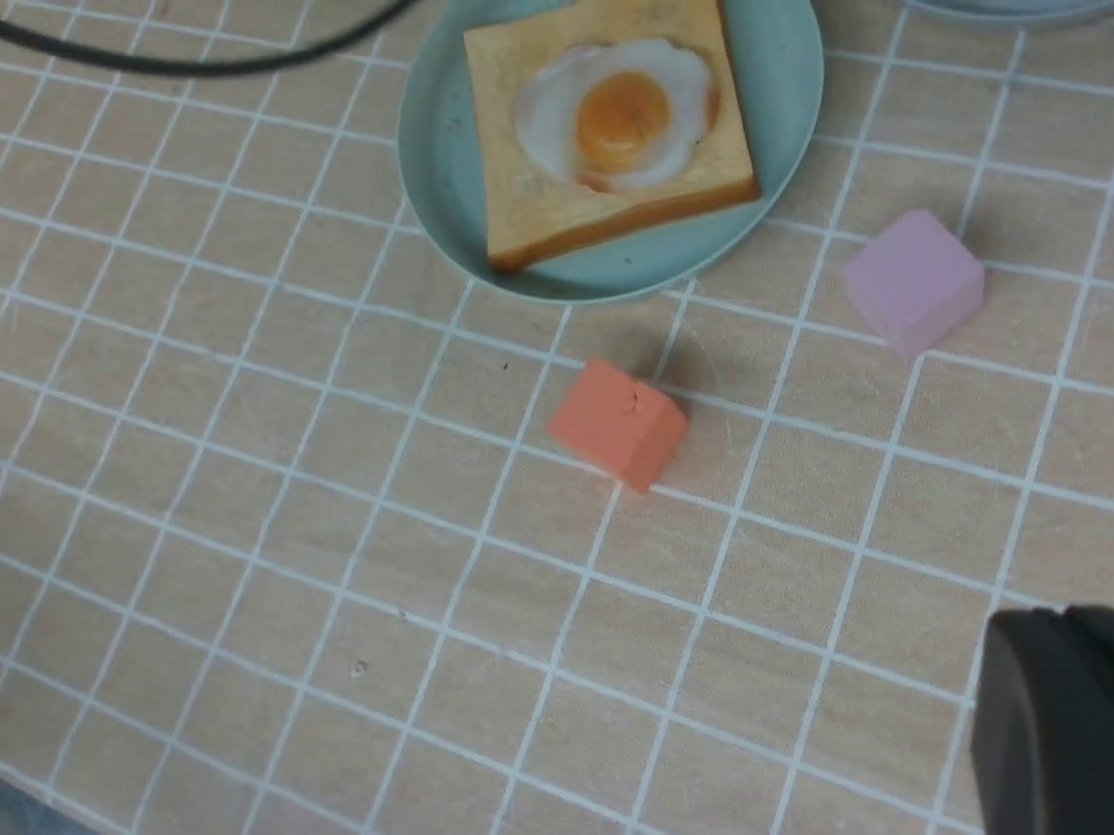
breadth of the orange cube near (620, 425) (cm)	5
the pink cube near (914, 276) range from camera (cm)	37
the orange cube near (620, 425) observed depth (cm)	39
